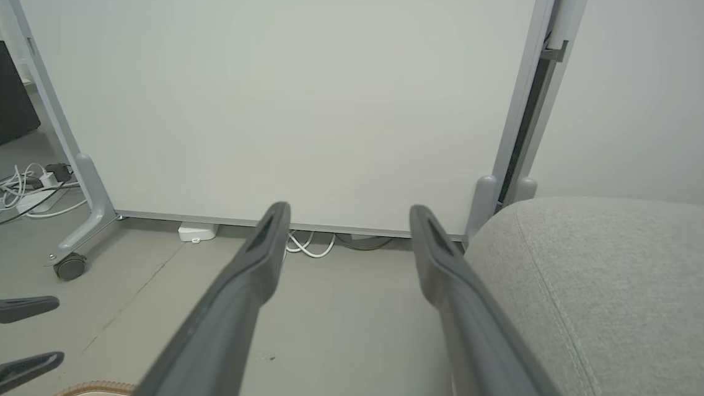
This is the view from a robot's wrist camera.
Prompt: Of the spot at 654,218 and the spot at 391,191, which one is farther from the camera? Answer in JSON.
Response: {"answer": "spot at 391,191"}

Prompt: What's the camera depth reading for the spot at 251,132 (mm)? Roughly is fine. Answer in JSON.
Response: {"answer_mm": 647}

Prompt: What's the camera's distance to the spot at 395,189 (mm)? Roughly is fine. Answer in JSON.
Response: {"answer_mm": 683}

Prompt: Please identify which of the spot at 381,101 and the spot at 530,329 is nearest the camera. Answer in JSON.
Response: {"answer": "spot at 530,329"}

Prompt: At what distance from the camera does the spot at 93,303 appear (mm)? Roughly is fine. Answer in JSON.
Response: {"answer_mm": 643}

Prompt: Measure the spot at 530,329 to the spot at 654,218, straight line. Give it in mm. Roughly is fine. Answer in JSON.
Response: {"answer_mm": 201}

